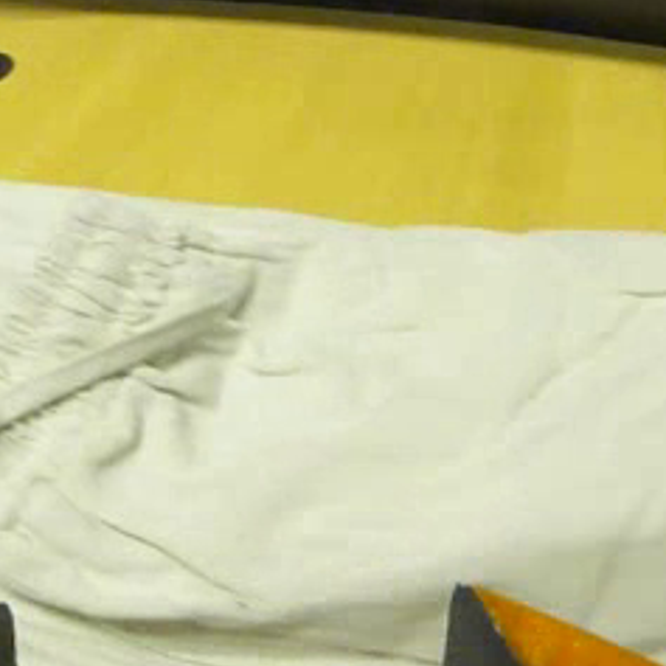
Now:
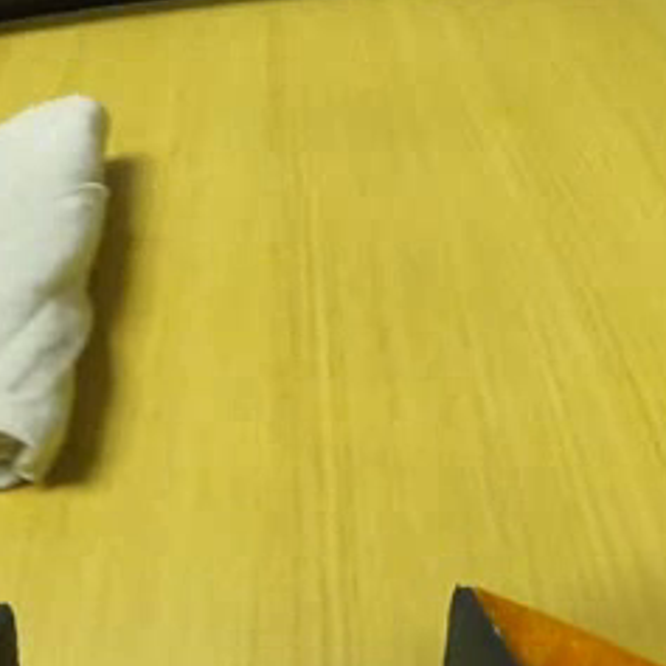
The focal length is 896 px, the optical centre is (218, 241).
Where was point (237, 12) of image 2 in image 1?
out of view
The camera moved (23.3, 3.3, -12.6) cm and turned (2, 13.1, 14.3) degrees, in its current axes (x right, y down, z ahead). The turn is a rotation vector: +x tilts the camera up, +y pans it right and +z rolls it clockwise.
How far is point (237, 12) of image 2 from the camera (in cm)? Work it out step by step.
Match in image 1: out of view, so can't triangulate
Depth by eye ≈ 63.5 cm
